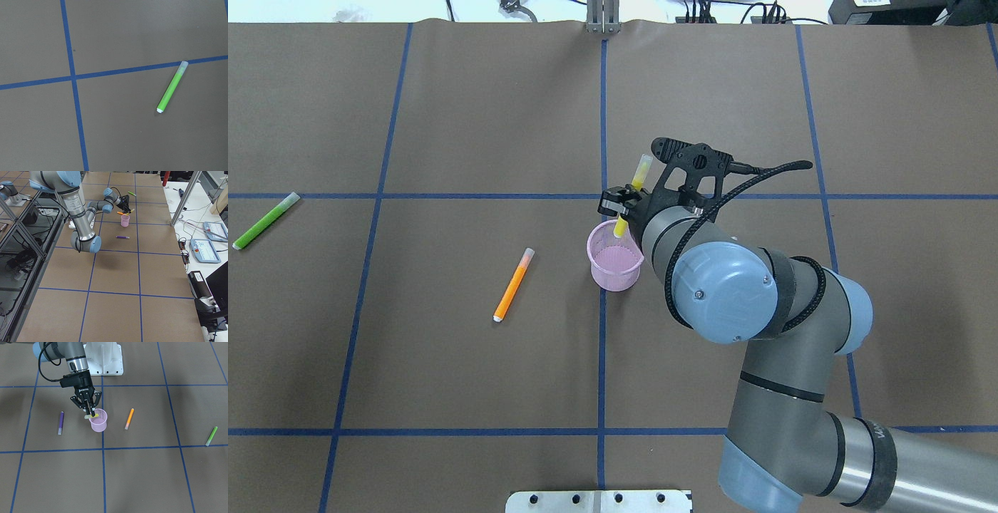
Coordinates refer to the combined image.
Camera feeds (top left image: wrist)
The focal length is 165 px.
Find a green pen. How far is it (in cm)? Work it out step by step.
Pixel: (172, 87)
Endpoints: (158, 112), (185, 61)
Size in pixels = sqrt((185 - 158)^2 + (112 - 61)^2) = 58 px
Actual size: about 13.9 cm
Depth = focal length * actual size / size in pixels = 165 * 13.9 / 58 = 39.5 cm
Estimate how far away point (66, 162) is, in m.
0.354
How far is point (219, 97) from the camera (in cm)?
40.8
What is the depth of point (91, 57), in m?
0.372
